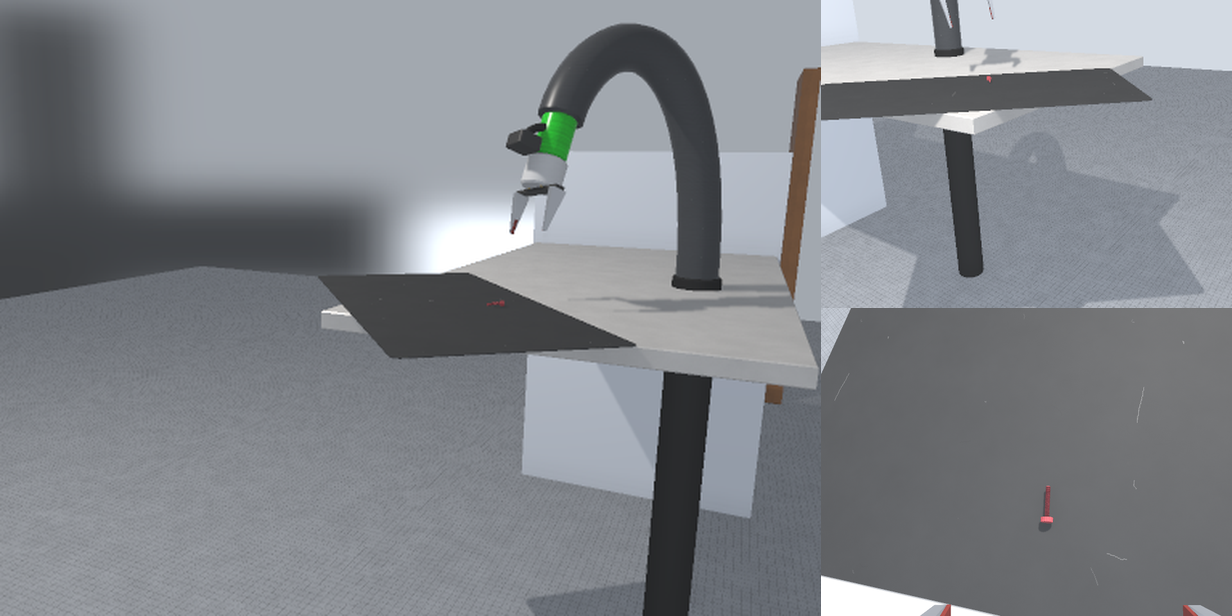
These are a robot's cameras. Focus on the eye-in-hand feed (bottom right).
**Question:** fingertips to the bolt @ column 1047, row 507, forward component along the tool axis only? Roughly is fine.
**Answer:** roughly 13 cm

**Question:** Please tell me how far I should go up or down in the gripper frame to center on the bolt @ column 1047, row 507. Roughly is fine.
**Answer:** up by 2 cm

